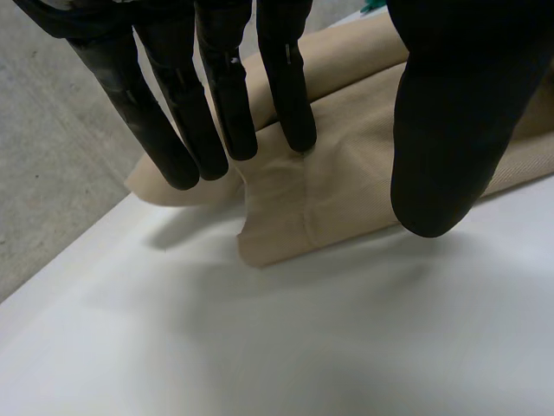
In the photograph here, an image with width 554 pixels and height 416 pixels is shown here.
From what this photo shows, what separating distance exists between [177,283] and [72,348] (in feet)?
0.31

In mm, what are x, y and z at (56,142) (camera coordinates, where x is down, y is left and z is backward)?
(-88, 285, -435)

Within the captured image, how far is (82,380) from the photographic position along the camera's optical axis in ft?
0.74

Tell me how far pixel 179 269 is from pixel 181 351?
83 millimetres

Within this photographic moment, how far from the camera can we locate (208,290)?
23.6cm

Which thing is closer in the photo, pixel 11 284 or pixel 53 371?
pixel 53 371

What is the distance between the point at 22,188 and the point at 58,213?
49mm

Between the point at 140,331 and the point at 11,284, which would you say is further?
the point at 11,284

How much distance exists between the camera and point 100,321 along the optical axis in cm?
27.0

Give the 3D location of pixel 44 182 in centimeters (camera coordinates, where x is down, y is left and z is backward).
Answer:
(-3.6, 29.4, -42.4)

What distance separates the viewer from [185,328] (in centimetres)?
21.7

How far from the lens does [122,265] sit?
12.93 inches

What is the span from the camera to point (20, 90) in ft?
1.34

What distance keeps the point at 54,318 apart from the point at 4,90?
0.28m

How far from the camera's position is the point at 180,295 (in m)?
0.25

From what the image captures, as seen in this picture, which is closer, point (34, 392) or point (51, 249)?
point (34, 392)

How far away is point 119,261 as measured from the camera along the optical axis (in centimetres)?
33.7

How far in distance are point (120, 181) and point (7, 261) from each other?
0.17 metres

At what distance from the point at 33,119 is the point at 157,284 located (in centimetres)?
30.7

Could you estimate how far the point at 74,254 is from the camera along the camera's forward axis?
0.41 m

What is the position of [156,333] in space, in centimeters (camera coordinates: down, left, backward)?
(8.2, 8.2, -22.7)
